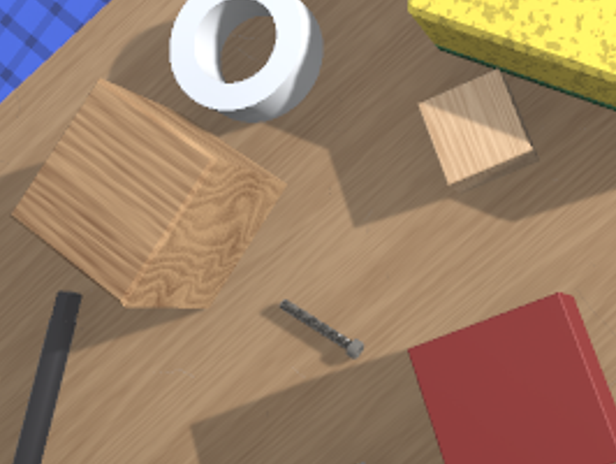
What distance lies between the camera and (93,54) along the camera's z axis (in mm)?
340

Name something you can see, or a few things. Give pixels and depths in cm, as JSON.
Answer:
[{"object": "cube", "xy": [519, 402], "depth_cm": 21.6}, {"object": "block", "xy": [478, 133], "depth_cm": 25.4}, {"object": "bolt", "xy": [325, 330], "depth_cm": 28.4}]

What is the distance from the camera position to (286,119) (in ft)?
0.995

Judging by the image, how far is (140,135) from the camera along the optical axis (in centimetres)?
26.4

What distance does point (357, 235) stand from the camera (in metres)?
0.288

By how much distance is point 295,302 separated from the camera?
29.4 cm

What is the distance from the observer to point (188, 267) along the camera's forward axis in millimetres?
278

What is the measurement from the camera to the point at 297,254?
11.65 inches
